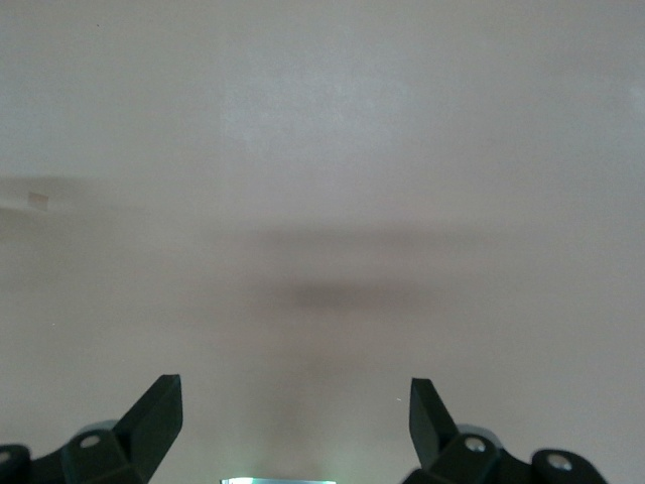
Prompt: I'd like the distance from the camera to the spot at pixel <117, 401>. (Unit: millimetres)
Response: Depth: 632 mm.

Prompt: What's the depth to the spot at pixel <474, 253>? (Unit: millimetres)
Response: The spot at pixel <474, 253> sits about 567 mm away.

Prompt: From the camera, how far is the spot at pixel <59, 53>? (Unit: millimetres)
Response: Maybe 527 mm.

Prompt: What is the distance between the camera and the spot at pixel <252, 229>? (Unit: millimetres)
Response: 568 mm, roughly.

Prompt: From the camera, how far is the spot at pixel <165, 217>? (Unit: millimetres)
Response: Close to 568 mm.

